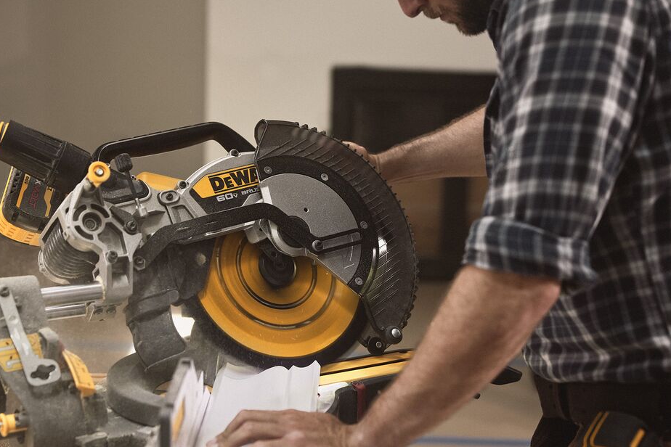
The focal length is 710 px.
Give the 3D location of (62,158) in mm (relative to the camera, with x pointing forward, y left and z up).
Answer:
(1536, 592, 141)

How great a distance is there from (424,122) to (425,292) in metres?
1.06

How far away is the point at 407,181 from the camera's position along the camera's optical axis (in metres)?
2.00

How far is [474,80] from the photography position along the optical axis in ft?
13.5

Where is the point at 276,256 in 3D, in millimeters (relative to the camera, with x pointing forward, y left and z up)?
(1631, 136, -76)

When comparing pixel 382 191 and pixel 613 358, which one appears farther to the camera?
pixel 382 191

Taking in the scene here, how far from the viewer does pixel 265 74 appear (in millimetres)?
3651

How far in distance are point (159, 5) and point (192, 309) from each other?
2.51 metres

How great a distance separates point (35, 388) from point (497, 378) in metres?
1.06

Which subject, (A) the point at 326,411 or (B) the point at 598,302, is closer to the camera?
(B) the point at 598,302

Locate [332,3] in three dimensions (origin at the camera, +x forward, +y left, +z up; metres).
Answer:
(3.66, 0.01, 1.13)

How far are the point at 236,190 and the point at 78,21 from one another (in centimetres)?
260

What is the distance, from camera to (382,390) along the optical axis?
1604mm

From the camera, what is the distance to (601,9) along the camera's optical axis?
0.84m

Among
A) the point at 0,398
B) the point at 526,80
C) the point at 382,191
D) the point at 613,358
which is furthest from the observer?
the point at 382,191

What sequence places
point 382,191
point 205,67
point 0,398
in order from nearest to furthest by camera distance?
point 0,398 → point 382,191 → point 205,67

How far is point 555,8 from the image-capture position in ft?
2.79

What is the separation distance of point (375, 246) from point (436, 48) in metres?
2.54

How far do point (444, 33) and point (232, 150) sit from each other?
2540 millimetres

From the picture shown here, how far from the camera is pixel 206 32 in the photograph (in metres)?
3.61

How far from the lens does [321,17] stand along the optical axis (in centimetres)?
367

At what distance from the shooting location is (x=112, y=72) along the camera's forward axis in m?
3.74
